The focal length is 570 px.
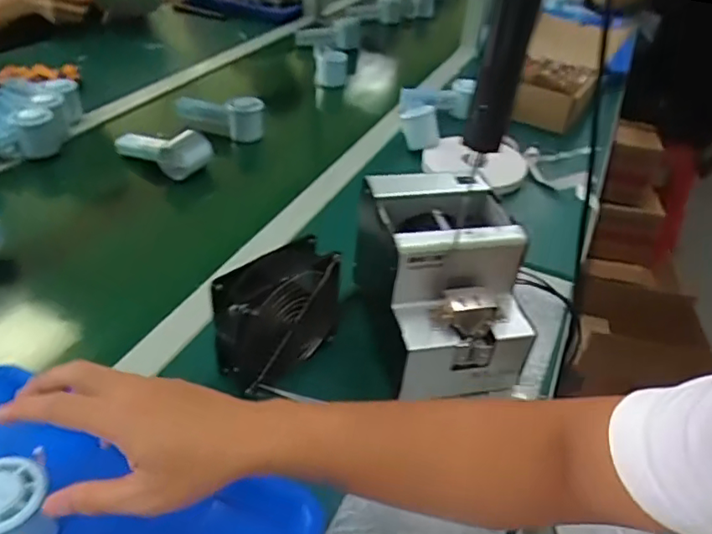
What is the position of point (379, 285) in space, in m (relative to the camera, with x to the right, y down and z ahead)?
(0.025, 0.020, 0.615)

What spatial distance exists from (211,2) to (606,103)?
1.257 meters

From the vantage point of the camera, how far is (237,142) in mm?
1007

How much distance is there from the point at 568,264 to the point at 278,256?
0.553 m

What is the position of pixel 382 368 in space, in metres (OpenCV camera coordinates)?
(0.029, 0.110, 0.622)

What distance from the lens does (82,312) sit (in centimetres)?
119.8

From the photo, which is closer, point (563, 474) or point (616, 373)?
point (563, 474)

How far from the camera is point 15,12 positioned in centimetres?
134.1

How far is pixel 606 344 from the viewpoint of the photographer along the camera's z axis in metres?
1.402

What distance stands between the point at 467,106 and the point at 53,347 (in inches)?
38.82

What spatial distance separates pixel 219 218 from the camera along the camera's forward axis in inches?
41.94

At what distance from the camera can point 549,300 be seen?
2.131 feet

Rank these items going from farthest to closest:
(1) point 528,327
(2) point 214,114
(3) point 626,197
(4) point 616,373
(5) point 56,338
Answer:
(3) point 626,197, (4) point 616,373, (5) point 56,338, (2) point 214,114, (1) point 528,327

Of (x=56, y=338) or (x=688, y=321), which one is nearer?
(x=56, y=338)

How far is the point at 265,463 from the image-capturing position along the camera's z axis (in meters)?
0.350

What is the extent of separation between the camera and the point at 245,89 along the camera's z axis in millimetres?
1852

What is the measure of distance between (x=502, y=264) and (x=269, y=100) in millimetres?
1555

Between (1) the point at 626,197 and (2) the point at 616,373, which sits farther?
(1) the point at 626,197

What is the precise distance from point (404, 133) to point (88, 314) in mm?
765

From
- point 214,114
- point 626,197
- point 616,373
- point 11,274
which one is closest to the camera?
point 214,114

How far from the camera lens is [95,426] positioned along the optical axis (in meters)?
0.340

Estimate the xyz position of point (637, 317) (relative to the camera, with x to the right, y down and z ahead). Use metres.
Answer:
(0.707, 0.128, 1.443)

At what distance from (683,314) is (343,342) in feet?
4.044
